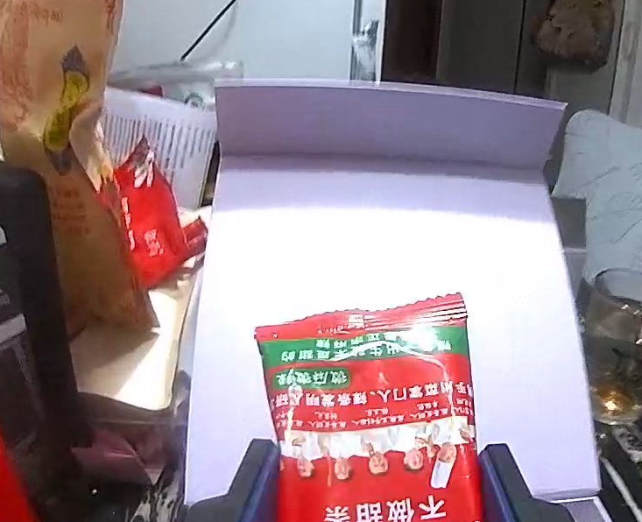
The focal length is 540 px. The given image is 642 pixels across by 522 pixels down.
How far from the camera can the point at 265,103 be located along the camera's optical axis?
32.4 centimetres

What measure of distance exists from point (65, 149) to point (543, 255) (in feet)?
0.924

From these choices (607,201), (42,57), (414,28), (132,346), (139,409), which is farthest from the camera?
(414,28)

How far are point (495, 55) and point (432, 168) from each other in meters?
3.104

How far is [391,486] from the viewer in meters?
0.108

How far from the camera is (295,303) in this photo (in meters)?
0.297

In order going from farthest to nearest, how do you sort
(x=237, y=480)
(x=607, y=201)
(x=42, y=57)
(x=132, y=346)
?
(x=607, y=201) → (x=132, y=346) → (x=42, y=57) → (x=237, y=480)

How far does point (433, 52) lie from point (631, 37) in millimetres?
2178

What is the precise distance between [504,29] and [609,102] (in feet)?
4.597

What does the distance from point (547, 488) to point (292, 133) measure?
0.853ft

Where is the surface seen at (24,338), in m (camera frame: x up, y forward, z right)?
(-0.038, 0.260, -0.163)

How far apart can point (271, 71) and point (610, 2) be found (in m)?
1.584

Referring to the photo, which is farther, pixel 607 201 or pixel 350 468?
pixel 607 201

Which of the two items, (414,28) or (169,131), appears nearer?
(169,131)

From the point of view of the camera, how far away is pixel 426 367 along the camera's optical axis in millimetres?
127

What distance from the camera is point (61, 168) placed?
0.252 metres

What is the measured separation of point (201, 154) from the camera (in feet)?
1.467

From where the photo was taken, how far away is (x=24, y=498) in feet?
0.666

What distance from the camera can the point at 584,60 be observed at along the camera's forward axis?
1904 mm

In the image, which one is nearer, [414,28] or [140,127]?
[140,127]

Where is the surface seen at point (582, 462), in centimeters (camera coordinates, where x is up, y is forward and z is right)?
(-10.9, 25.4, 14.2)

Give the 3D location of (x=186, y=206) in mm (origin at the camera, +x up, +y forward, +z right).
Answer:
(48, 447, -115)

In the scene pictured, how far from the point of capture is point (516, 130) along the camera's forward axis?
1.085ft
